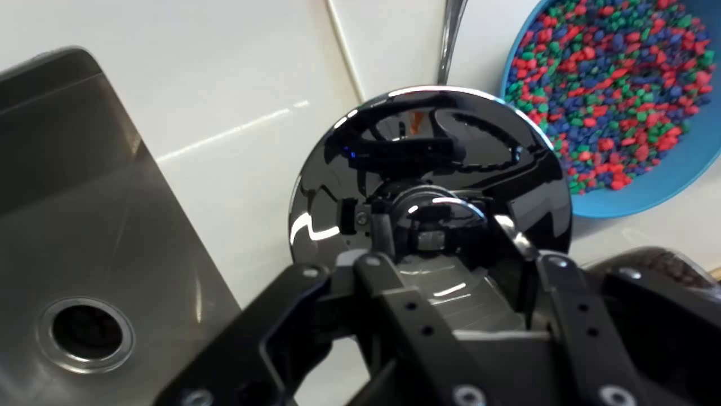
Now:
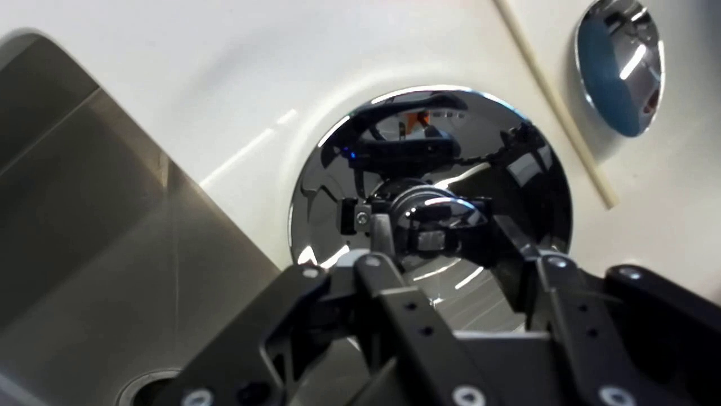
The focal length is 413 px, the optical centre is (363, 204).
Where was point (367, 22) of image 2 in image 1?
[286, 99]
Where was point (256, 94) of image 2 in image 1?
[209, 121]
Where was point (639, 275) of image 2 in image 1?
on the gripper
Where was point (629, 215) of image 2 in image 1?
hidden
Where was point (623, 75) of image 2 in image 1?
hidden
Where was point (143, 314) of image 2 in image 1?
[84, 250]
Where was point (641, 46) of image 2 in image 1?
hidden
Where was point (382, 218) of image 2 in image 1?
moved
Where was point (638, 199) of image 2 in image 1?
hidden
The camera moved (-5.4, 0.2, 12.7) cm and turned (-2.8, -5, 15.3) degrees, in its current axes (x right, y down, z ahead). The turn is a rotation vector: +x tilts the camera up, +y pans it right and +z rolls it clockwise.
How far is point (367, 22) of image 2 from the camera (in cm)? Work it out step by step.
Match in image 1: (286, 99)
Lens distortion: small
Without the rotation = (286, 99) rotated by (2.8, 5, -15.3) degrees = (294, 99)
Parallax in y = 99 − 22 = 77 px
Pixels from centre = 99 − 204 = -105 px
Depth = (focal length × move down − pixels from centre × move ahead) ÷ parallax = (413 × 0.2 − (-105) × 12.7) ÷ 77 = (82.6 − (-1333.5)) ÷ 77 = 1416.1 ÷ 77 = 18.4 cm
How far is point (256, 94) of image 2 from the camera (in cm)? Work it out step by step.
Match in image 1: (209, 121)
Lens distortion: small
Without the rotation = (209, 121) rotated by (2.8, 5, -15.3) degrees = (229, 141)
Parallax in y = 141 − 94 = 47 px
Pixels from centre = 141 − 204 = -63 px
Depth = (focal length × move down − pixels from centre × move ahead) ÷ parallax = (413 × 0.2 − (-63) × 12.7) ÷ 47 = (82.6 − (-800.1)) ÷ 47 = 882.7 ÷ 47 = 18.8 cm
